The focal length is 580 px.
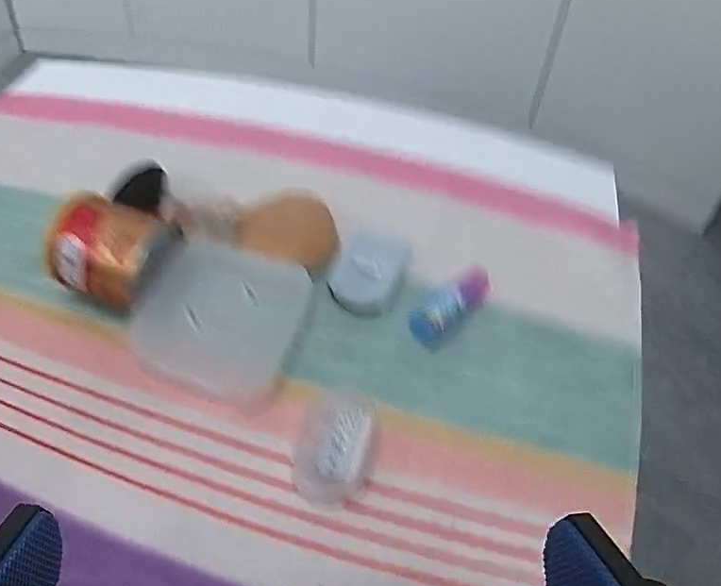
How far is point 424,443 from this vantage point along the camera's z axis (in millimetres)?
284

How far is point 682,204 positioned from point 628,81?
0.30 m

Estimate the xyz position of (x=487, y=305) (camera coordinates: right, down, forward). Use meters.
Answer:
(0.076, 0.007, 0.342)

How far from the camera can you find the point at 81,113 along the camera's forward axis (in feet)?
1.41

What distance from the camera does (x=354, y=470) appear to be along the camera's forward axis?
10.13 inches

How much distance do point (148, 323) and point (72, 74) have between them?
0.33 m

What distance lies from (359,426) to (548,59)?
0.95 meters

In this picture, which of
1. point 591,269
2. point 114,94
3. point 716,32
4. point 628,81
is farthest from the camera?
point 628,81

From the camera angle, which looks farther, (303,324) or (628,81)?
(628,81)

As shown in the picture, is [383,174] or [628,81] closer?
[383,174]

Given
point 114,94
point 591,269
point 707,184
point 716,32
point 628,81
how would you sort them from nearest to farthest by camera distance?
1. point 591,269
2. point 114,94
3. point 716,32
4. point 628,81
5. point 707,184

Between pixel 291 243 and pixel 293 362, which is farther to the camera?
pixel 291 243

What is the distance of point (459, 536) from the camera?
0.26 metres

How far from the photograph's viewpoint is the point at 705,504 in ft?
2.44

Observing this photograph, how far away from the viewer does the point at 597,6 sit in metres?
0.87

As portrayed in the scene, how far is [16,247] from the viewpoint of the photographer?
33.6 centimetres

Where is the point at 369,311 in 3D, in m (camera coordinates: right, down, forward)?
(0.005, 0.010, 0.327)

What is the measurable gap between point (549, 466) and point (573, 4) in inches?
35.29

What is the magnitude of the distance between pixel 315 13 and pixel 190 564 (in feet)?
3.57

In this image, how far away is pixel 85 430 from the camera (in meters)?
0.27

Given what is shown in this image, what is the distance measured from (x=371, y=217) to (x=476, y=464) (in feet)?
0.57

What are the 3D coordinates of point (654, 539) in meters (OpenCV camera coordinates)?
(0.435, 0.340, 0.708)

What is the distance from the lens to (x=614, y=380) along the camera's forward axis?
318 millimetres
